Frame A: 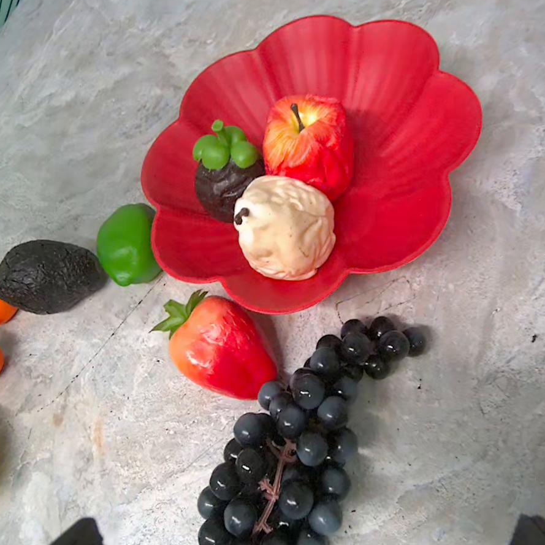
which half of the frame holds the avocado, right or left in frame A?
left
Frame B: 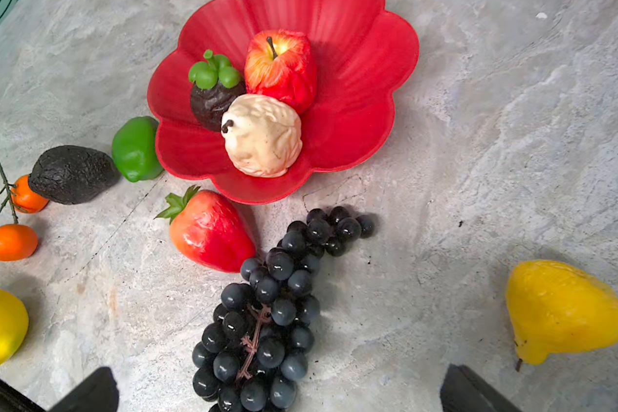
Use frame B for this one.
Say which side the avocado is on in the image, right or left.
left
